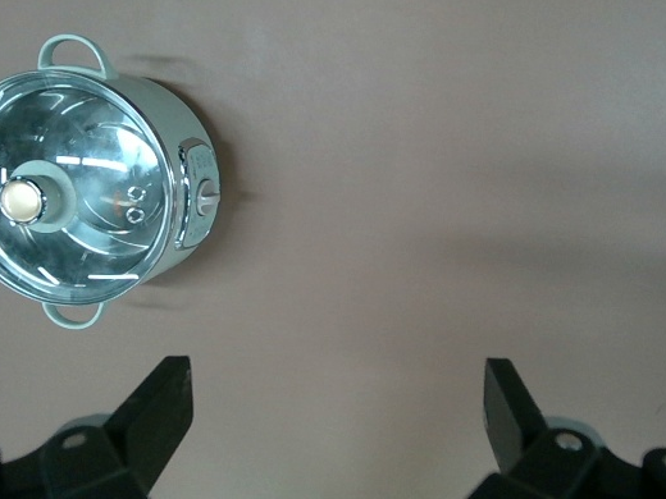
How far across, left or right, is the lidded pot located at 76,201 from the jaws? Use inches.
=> Left 10.8 inches.
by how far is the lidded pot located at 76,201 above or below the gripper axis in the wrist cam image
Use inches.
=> Up 1.2 inches.
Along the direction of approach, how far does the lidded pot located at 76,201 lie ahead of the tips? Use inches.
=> 12.4 inches.
